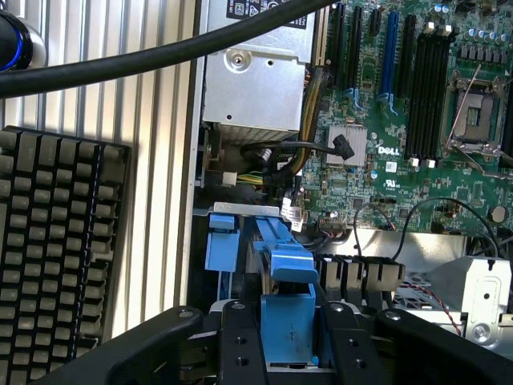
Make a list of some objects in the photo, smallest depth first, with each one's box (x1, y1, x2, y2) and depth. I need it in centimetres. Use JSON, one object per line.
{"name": "silver power supply", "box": [203, 0, 315, 144], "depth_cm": 19.3}
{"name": "black cable connector", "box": [240, 140, 354, 160], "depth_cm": 29.3}
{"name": "black cable connector", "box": [333, 134, 355, 160], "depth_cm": 29.5}
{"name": "black keyboard", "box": [0, 127, 130, 385], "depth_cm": 31.1}
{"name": "black memory slot", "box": [331, 3, 345, 88], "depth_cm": 33.2}
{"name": "black memory slot", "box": [345, 6, 362, 89], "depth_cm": 33.7}
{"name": "black memory slot", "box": [396, 14, 416, 98], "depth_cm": 35.0}
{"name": "black memory slot", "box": [405, 35, 426, 159], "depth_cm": 35.7}
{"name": "green motherboard", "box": [297, 0, 513, 234], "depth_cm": 37.4}

